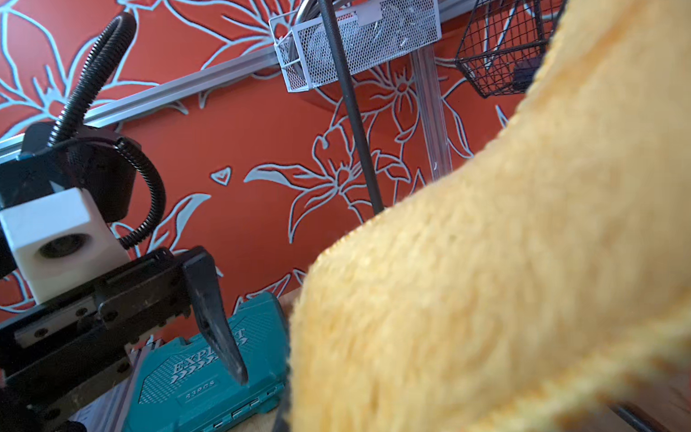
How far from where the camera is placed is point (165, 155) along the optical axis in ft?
1.750

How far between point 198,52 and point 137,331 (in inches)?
19.13

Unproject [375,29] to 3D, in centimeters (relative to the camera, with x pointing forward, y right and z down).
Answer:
(47.3, 4.4, -27.2)

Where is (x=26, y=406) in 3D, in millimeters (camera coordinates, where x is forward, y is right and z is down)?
(150, -174, 97)

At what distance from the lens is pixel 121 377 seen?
187 millimetres

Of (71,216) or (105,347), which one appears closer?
(71,216)

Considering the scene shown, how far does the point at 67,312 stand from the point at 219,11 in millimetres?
527

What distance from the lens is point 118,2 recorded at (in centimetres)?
44.8

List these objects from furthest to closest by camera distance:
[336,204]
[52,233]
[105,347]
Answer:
[336,204] > [105,347] > [52,233]

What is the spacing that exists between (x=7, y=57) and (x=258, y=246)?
0.506 meters

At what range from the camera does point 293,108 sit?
60.4 cm

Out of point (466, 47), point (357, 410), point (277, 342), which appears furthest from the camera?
point (466, 47)

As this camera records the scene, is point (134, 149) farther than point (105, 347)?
No

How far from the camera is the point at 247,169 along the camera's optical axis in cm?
59.9

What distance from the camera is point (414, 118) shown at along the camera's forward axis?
2.357 feet

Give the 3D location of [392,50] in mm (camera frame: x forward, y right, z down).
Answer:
(503, 75, -254)

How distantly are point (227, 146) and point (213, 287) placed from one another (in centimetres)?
42.6

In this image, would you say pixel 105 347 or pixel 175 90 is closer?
pixel 105 347

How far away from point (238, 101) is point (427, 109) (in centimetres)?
41.7

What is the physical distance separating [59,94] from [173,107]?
0.174 m

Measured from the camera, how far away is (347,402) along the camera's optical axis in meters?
0.070

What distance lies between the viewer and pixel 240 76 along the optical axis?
522mm

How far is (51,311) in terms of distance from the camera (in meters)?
0.159
